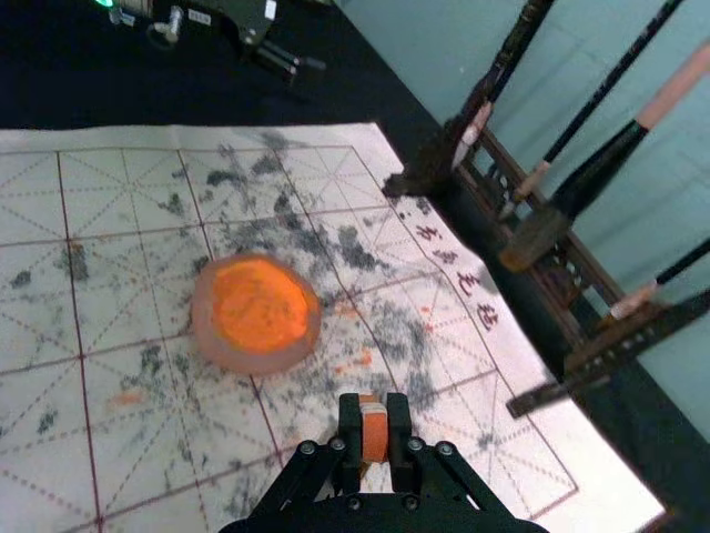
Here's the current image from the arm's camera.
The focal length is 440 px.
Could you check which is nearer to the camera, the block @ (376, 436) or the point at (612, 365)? block @ (376, 436)
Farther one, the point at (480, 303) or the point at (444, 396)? point at (480, 303)
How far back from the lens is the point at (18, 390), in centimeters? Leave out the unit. 25.3
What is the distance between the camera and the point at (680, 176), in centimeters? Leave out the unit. 37.4
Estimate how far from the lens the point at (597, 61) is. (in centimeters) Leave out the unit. 41.5
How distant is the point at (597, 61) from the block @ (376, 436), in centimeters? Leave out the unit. 43.0
